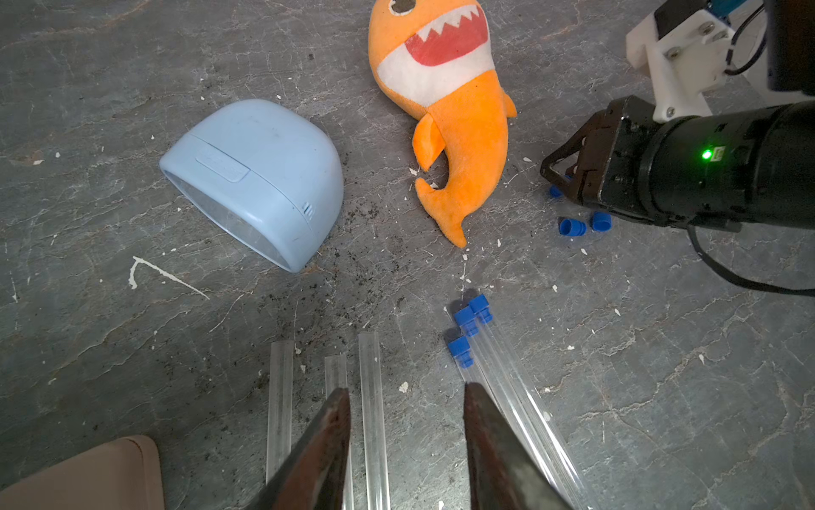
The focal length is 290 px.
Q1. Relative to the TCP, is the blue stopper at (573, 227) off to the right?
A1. yes

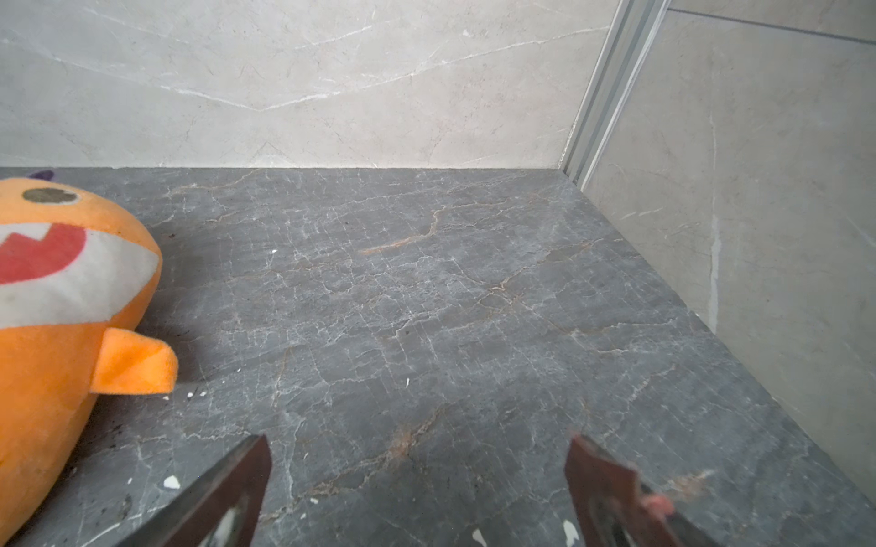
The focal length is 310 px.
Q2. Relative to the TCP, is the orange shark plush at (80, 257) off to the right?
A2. no

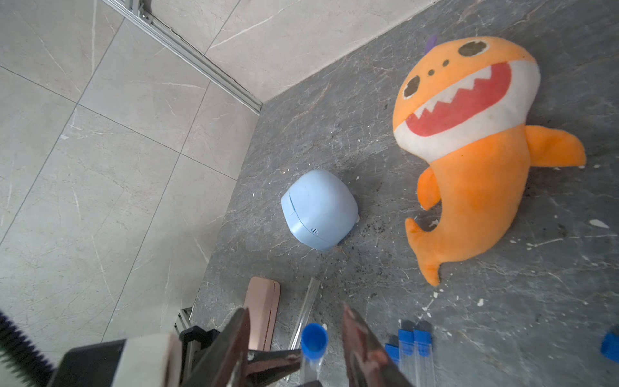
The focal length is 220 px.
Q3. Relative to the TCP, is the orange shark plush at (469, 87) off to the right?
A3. yes

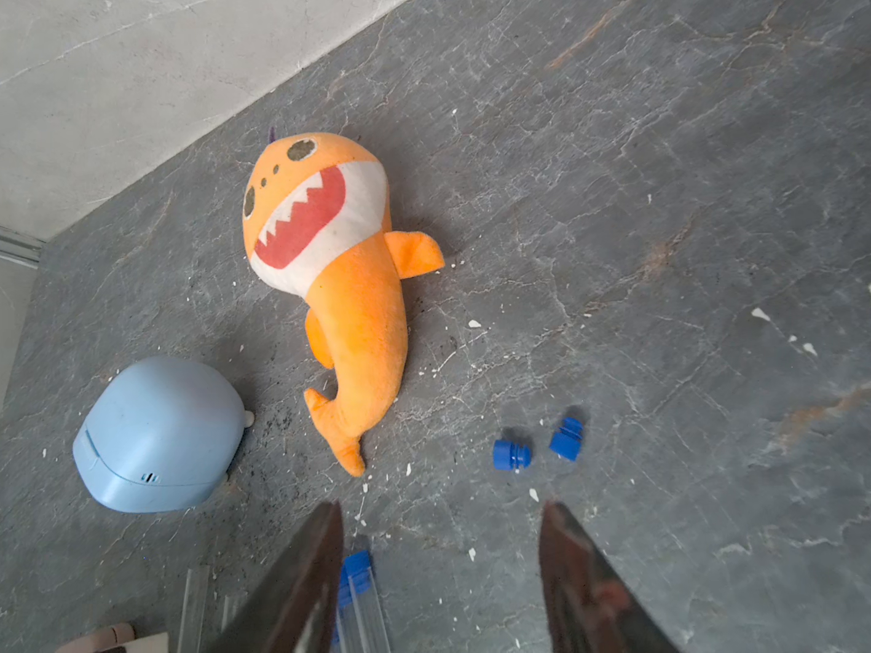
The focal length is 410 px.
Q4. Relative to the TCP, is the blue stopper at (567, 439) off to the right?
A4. yes

